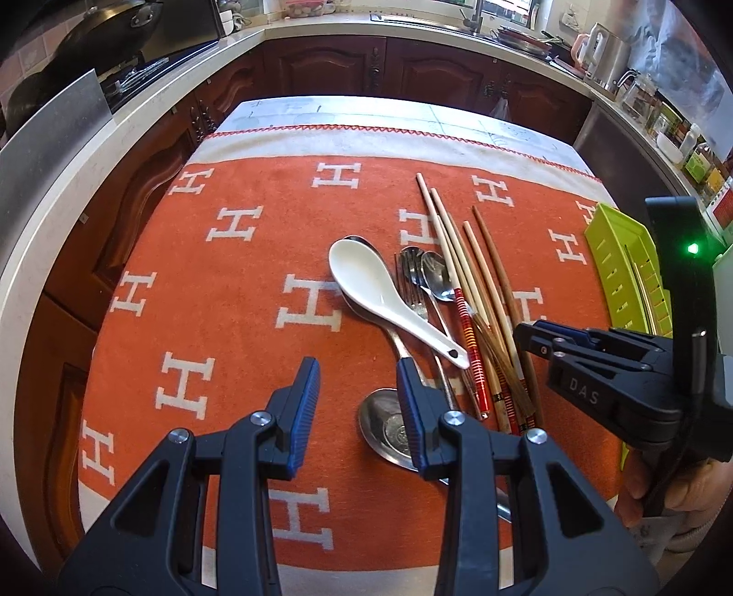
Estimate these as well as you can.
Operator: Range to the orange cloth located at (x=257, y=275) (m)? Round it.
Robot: Maybe 0.21 m.
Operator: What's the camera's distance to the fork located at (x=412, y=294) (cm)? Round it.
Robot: Roughly 21 cm from the viewpoint.
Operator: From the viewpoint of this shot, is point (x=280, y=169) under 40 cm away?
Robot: yes
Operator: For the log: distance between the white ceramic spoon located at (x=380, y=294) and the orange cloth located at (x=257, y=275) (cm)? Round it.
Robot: Best guess: 10 cm.
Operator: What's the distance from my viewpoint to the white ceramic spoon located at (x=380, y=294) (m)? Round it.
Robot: Roughly 0.20 m from the viewpoint.
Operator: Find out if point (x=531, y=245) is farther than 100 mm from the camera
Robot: yes
